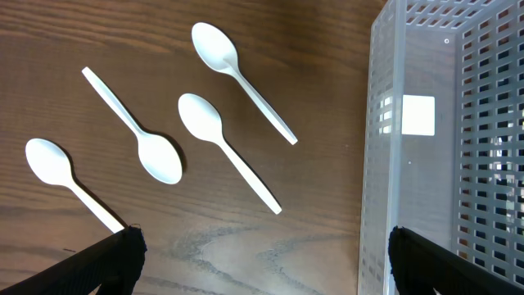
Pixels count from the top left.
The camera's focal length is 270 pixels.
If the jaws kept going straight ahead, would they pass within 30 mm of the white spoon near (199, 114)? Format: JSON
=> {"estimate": false}
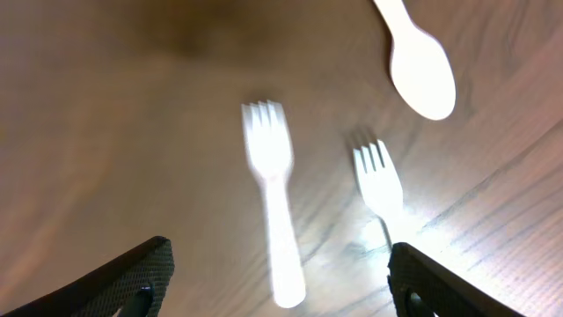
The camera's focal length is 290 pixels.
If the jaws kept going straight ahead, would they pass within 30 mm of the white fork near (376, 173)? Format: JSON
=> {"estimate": false}
